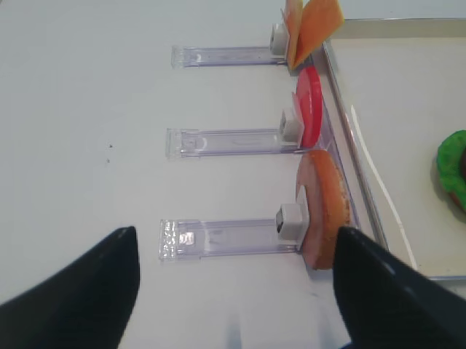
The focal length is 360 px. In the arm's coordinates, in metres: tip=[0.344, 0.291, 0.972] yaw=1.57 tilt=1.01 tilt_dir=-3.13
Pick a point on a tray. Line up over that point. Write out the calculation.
Tray: pixel (392, 73)
Going straight down, the gripper lands at: (240, 344)
Error right in the image ≈ 0.195 m
Error up in the image ≈ 0.296 m
Image right, in the arm's axes = (cos(yaw), sin(yaw)) = (cos(1.57), sin(1.57)) = (0.001, 1.000)
Image up, in the arm's axes = (-sin(yaw), cos(yaw)) = (-1.000, 0.001)
Move = error right × image right + error up × image up = 0.195 × (0.001, 1.000) + 0.296 × (-1.000, 0.001) = (-0.296, 0.195) m
Goal = tip + move = (0.344, 0.291) + (-0.296, 0.195) = (0.048, 0.486) m
Distance to move = √((-0.296)² + 0.195²) = 0.354 m
Lined up to begin with (within 0.02 m)? 0.354 ≥ 0.02, so no
